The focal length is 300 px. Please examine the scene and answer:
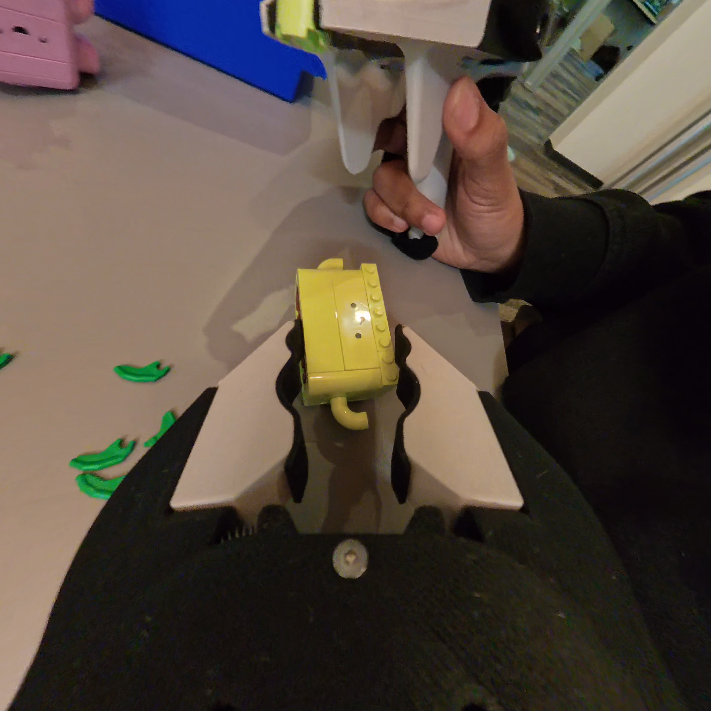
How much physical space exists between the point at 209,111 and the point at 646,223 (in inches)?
12.39

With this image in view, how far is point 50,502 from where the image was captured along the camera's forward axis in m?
0.104

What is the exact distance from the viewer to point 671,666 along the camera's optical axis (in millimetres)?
116

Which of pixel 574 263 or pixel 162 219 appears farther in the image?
pixel 574 263

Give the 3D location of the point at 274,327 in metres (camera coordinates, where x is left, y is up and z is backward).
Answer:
(0.044, 0.015, -0.163)

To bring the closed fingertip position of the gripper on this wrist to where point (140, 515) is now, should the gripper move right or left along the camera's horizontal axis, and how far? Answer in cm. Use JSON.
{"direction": "left", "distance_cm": 4.3}

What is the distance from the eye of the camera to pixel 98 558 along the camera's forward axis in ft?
0.175

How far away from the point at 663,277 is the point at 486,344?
0.137 m

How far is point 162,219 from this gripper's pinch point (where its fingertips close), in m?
0.118

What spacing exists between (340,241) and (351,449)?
13.8 centimetres

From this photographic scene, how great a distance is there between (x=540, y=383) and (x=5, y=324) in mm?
272

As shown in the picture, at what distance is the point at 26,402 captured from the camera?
0.363ft

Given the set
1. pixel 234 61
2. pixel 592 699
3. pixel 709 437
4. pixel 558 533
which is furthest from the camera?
pixel 234 61

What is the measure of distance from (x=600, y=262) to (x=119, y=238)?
30.1cm

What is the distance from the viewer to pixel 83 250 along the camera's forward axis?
0.137 metres

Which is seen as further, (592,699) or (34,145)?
(34,145)

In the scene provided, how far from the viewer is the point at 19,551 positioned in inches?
3.81

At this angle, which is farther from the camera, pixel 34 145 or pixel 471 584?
pixel 34 145

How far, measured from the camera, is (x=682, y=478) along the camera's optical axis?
0.133m

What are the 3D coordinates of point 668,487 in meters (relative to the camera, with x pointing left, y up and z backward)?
(-0.141, -0.060, -0.134)

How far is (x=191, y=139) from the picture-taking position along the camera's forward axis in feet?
0.609

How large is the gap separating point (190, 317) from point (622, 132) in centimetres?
329.7

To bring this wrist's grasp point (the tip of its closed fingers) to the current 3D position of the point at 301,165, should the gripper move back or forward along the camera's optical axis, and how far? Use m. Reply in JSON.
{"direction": "forward", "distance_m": 0.066}

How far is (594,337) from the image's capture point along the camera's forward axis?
19.3cm

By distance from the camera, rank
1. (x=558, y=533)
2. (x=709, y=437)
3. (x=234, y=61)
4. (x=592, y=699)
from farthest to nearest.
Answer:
(x=234, y=61) > (x=709, y=437) > (x=558, y=533) > (x=592, y=699)

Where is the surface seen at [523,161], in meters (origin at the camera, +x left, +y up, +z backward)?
(-1.207, 1.396, -2.145)

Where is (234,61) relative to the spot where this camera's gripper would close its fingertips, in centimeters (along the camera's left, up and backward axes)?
(8.6, 19.4, -5.9)
